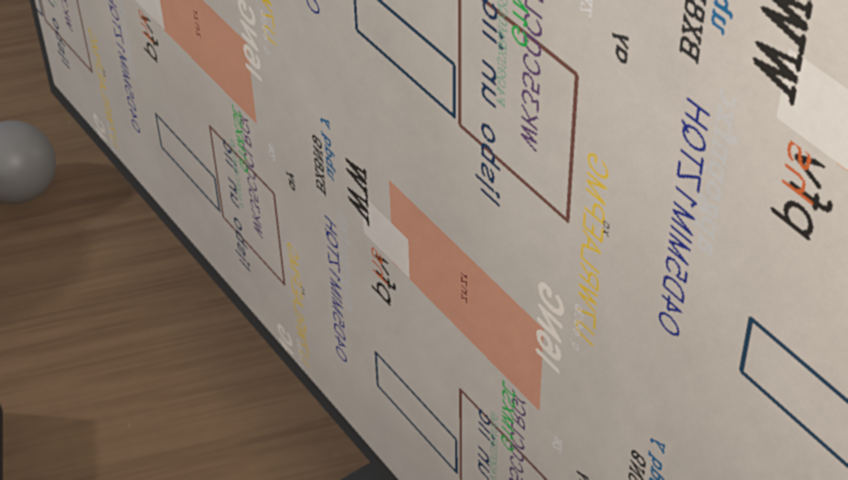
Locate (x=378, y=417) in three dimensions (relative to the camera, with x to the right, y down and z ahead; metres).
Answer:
(-0.015, 0.060, 0.549)

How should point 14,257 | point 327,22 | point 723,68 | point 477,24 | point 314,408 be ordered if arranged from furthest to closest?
point 14,257 → point 314,408 → point 327,22 → point 477,24 → point 723,68

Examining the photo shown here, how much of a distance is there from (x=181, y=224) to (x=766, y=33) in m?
0.39

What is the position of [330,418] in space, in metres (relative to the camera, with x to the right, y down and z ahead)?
(-0.043, 0.081, 0.735)

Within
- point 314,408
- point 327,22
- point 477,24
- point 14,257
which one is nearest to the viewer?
point 477,24

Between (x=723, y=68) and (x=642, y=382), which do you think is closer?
(x=723, y=68)

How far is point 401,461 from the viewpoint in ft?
1.80

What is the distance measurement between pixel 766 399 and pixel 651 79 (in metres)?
0.07

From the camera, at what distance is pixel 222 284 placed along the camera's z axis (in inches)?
25.02

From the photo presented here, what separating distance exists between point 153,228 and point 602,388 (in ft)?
1.51

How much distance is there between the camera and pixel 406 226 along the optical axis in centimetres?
46.0

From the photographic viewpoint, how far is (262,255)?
578 mm

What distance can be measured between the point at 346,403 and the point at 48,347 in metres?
0.25

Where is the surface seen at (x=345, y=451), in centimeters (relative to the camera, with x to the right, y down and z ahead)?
(-3.5, 9.5, 72.1)

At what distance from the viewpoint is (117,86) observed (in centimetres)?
63.7

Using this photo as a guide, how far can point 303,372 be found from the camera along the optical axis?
59.8 centimetres

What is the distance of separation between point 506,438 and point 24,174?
0.42 m

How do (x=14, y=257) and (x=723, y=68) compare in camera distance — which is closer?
(x=723, y=68)

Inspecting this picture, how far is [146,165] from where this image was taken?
650 millimetres

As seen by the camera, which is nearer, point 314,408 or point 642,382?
point 642,382

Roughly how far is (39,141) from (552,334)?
473 millimetres

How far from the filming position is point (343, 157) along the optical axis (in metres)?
0.48

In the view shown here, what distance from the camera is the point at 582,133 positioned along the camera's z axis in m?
0.36
